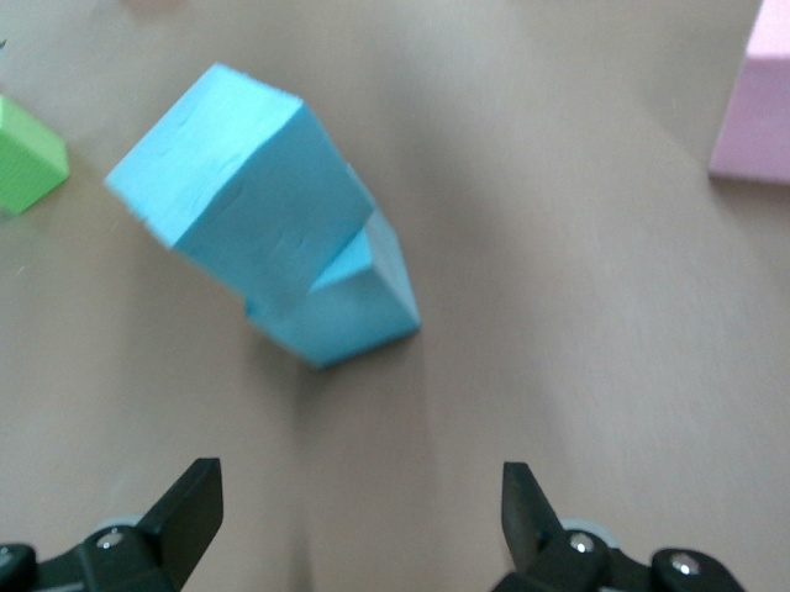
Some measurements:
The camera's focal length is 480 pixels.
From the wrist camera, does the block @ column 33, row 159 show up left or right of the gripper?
left
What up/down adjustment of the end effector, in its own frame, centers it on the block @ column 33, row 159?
up 149 mm
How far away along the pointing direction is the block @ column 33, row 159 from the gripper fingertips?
262 mm
